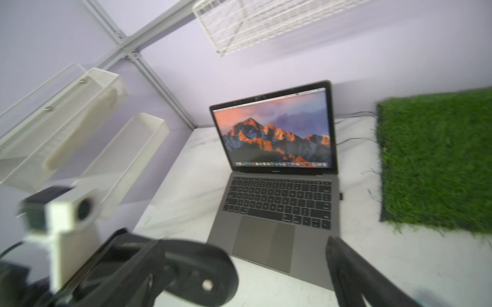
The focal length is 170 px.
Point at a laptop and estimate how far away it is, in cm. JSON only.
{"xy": [277, 220], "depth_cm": 40.4}
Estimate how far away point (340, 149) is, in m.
0.444
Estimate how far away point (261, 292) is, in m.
0.347
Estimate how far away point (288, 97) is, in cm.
36.3
